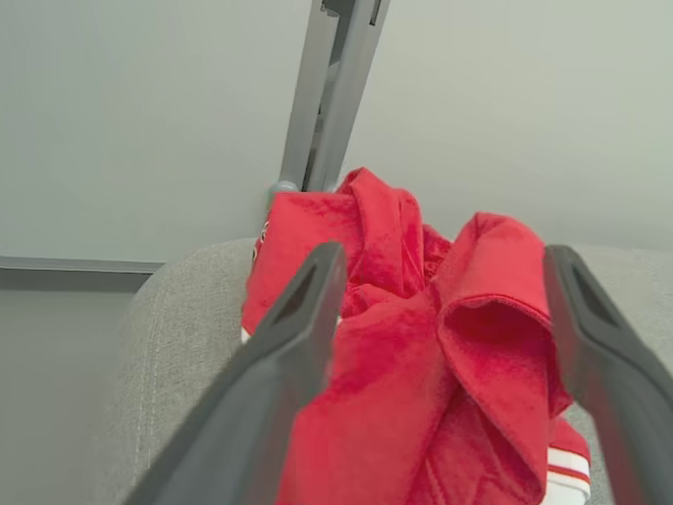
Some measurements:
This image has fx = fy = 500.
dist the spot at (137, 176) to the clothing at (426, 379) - 543 mm
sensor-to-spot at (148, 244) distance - 723 mm
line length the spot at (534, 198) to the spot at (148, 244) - 580 mm
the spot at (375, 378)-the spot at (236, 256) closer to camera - the spot at (375, 378)
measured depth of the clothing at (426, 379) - 207 mm
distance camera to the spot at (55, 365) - 677 mm
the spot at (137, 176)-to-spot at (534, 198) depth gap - 122 mm
